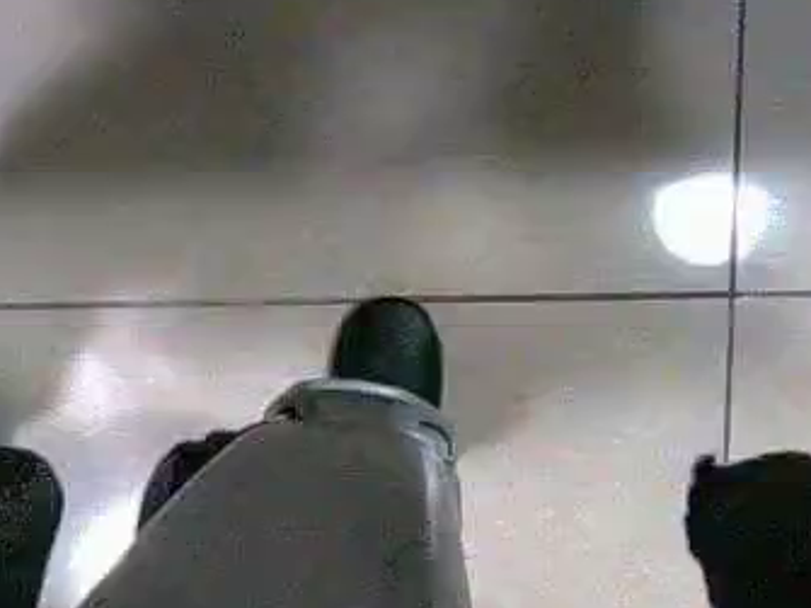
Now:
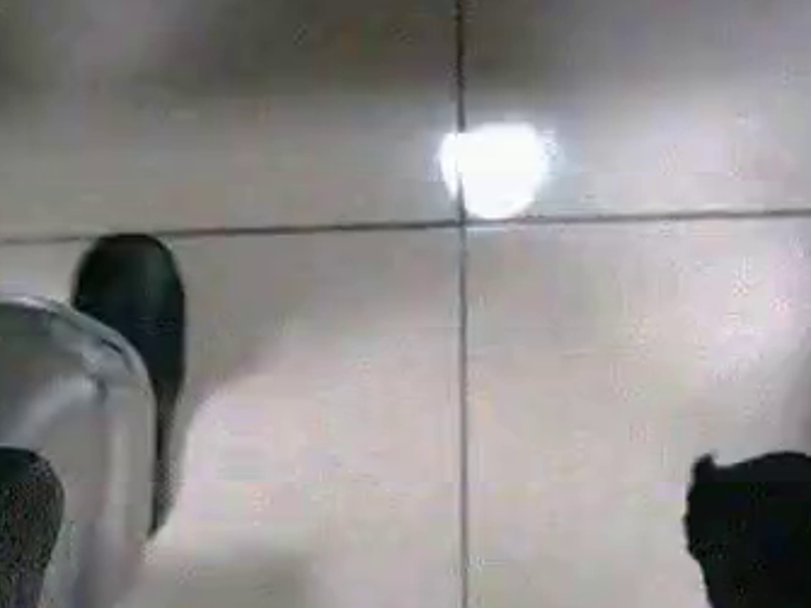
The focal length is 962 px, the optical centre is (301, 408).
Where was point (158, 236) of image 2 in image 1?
[418, 300]
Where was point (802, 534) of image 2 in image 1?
on the gripper
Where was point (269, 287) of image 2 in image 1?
[526, 354]
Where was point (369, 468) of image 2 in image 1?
[618, 542]
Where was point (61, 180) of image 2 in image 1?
[329, 246]
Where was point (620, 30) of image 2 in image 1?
out of view
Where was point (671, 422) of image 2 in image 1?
out of view
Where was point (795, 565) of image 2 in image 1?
on the gripper
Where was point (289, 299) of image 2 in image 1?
[545, 367]
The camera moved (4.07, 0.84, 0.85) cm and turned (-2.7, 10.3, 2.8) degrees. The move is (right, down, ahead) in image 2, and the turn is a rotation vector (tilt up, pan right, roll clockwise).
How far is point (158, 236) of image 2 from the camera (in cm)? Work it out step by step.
Match in image 1: (418, 300)
Lens distortion: small
With the camera's turn undone = (418, 300) rotated by (2.7, -10.3, -2.8) degrees = (238, 253)
Parallax in x = 238 − 158 = 80 px
Pixels from centre = 238 − 301 = -63 px
Depth = (focal length × move right − pixels from centre × move ahead) / parallax = (962 × 4.07 − (-63) × 0.85) / 80 = (3915.34 − (-53.55)) / 80 = 3968.89 / 80 = 49.6 cm
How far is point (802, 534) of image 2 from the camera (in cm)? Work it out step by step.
Match in image 1: it moves with the camera, so can't triangulate
Depth by eye ≈ 8.4 cm
